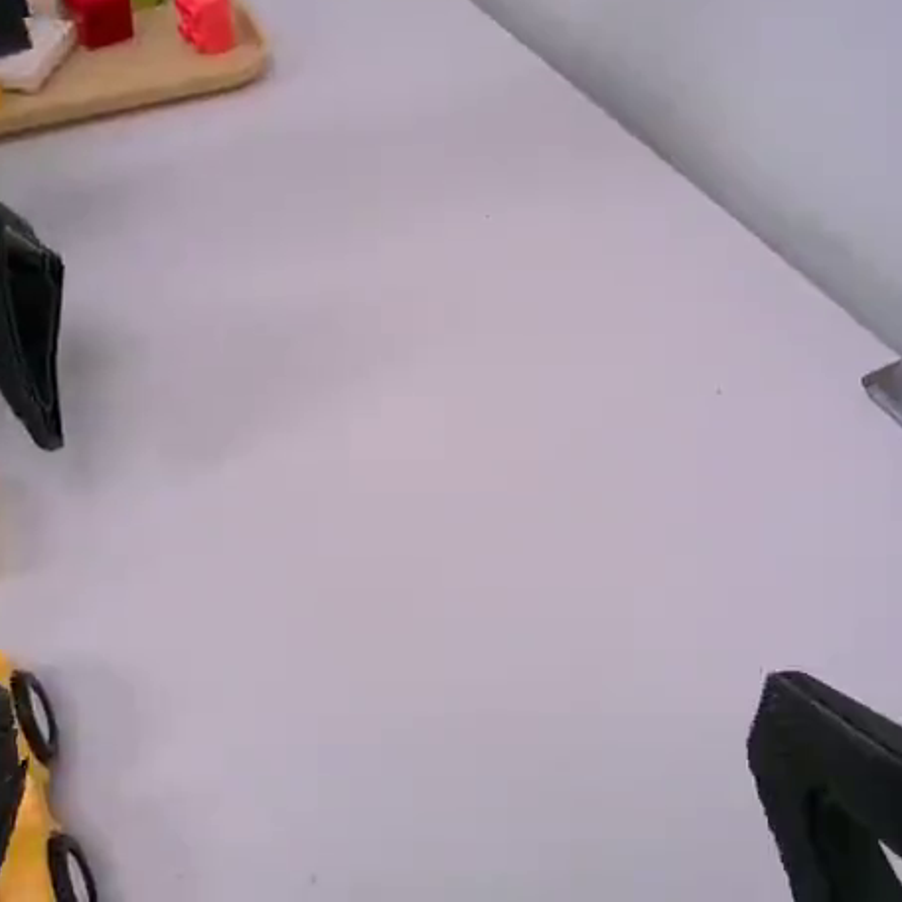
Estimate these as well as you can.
Question: If the goal is clearance from the yellow lego car, is the correct sideways move for the gripper right or left?
Answer: right

Question: Does shifting the gripper rightward move it toward the dark-edged wheel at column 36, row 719?
Answer: no

Question: Please state whether the dark-edged wheel is down or up from the yellow lego car in the image frame.
Answer: up

